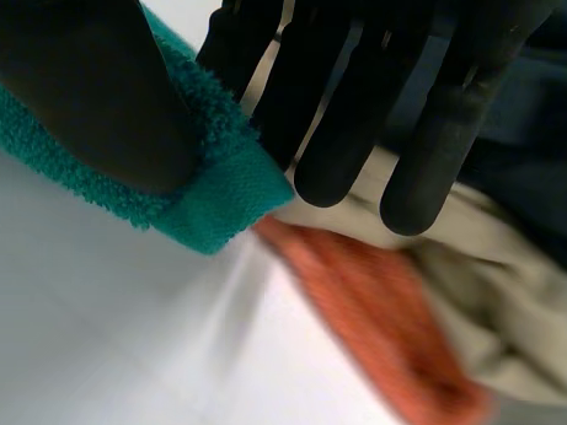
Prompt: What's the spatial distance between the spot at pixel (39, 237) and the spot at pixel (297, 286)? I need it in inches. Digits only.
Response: 5.1

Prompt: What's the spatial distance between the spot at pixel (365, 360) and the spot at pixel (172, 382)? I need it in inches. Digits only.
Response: 4.5

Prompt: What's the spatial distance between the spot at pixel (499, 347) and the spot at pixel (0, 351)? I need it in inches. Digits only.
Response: 8.0

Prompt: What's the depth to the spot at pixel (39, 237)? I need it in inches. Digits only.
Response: 6.2

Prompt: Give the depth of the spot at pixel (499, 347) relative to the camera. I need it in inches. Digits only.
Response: 8.9

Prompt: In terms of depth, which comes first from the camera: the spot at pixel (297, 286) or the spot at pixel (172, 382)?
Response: spot at pixel (172, 382)

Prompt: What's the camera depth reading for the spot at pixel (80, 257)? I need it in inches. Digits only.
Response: 6.5

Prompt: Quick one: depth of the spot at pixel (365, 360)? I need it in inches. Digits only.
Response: 9.7

